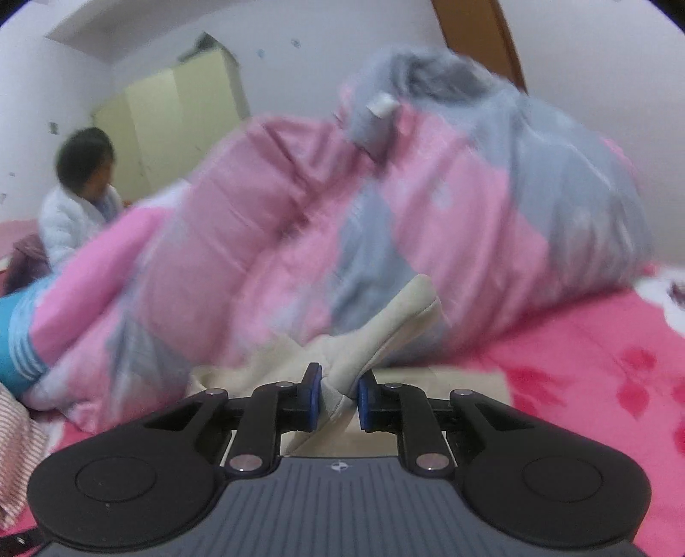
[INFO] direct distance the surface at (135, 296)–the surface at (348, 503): 41.0 cm
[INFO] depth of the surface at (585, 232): 30.8 cm
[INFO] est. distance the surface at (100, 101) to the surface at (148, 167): 88.0 cm
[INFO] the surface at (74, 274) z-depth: 41.1 cm
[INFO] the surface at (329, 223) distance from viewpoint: 41.3 cm
